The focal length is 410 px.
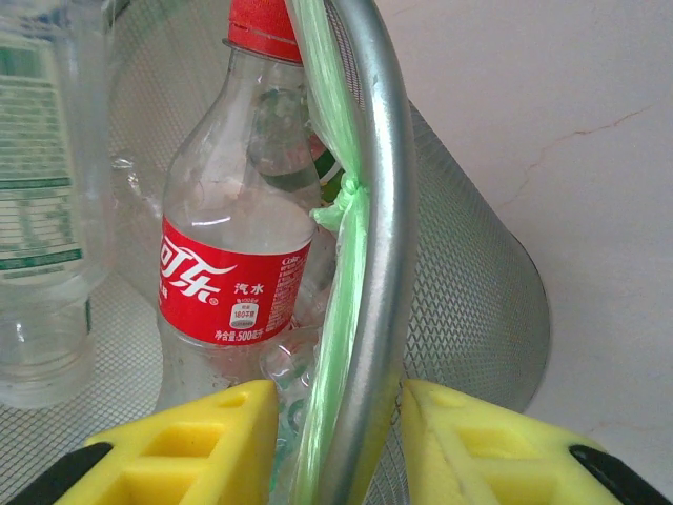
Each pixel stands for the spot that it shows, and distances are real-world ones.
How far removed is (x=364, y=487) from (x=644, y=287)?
283mm

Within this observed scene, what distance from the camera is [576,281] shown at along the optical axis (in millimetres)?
297

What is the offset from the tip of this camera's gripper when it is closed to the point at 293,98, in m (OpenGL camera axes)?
(-0.016, 0.089, -0.053)

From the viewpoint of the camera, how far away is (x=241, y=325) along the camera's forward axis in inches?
6.49

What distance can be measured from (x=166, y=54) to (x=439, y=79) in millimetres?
279

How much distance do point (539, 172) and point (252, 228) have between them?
0.27m

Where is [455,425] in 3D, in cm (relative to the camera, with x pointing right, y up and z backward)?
(2.1, -2.9, -7.0)

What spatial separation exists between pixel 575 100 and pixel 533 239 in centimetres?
11.5

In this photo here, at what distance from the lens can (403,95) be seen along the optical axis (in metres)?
0.08

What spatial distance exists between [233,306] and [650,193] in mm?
290

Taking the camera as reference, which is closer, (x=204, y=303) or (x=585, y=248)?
(x=204, y=303)

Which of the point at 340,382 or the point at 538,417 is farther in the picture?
the point at 538,417

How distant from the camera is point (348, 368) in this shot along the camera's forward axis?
2.93 inches

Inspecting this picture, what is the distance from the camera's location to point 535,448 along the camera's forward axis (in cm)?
6.3

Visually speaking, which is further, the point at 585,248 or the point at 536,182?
the point at 536,182

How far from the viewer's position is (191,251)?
0.15 meters

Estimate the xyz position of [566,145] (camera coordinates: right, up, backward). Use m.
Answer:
(0.181, 0.083, -0.320)

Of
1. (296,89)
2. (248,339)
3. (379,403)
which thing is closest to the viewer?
(379,403)

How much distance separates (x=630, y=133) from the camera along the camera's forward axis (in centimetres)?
29.5

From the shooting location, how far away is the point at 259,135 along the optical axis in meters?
0.15

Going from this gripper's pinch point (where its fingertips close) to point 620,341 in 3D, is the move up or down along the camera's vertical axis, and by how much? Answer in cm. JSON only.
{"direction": "down", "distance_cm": 2.6}

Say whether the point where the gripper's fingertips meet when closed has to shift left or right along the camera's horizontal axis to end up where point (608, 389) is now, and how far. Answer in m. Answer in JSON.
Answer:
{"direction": "right", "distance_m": 0.180}

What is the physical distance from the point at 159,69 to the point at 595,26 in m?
0.33

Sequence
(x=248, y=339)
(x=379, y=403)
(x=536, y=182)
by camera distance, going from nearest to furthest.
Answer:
(x=379, y=403)
(x=248, y=339)
(x=536, y=182)

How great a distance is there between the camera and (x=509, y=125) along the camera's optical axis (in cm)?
35.1

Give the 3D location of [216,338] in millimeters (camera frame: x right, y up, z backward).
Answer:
(-48, -34, -166)

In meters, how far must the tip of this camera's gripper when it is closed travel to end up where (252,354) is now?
0.09
